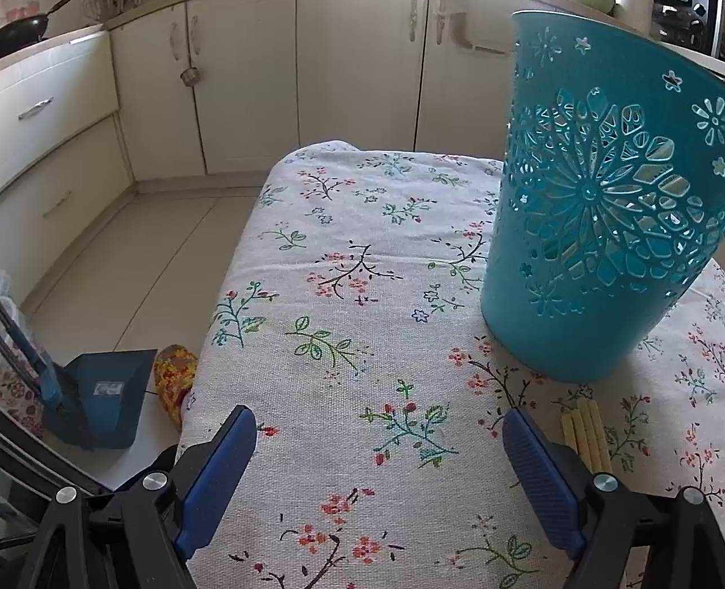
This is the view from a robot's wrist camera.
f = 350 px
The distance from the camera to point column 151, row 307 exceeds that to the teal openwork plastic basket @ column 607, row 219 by 27.0 inches.
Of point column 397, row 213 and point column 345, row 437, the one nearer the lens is point column 345, row 437.
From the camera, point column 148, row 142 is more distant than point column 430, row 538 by 37.4 inches.
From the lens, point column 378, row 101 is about 37.3 inches away.
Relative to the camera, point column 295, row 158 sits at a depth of 13.1 inches.
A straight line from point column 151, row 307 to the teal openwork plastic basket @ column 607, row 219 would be 36.8 inches long.
